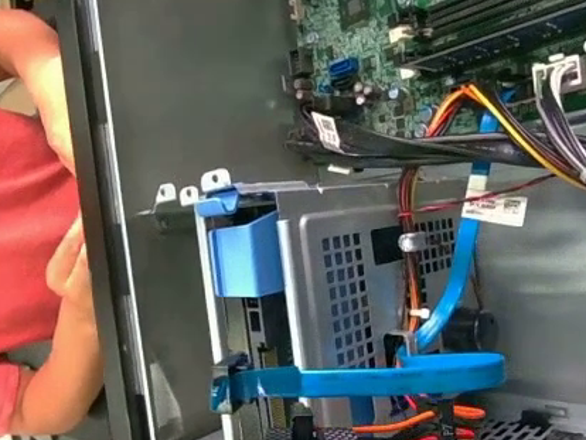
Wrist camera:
What is the true 3D distance from the drive cage located at (351, 258) to point (537, 2) (millimeters)?

146 millimeters

Please compute the straight-line distance between point (55, 181) and point (290, 236). Give it in millimeters.

632 millimeters

So how far away from us is point (55, 181) in this picture (millimeters)?

746 millimeters

Report the depth value at the drive cage located at (351, 258). Give it in millimeters.

231 millimeters

How far from the camera would you say point (537, 2) is (millimeters)?

259 millimeters

How far does point (474, 106) lie from the point of view of this shot (millimeters)?

257 millimeters

